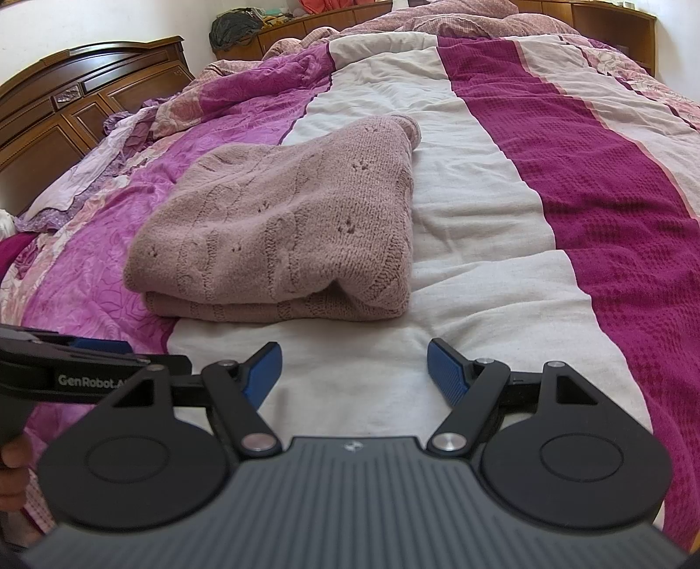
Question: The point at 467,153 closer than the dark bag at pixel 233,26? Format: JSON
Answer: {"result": true}

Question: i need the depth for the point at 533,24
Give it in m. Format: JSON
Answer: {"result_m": 0.712}

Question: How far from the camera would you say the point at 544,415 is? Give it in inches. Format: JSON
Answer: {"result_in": 2.2}

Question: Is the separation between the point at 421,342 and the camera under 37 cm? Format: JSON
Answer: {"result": true}

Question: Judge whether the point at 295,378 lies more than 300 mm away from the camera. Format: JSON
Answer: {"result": false}

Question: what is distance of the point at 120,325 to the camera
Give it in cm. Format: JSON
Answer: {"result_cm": 23.3}

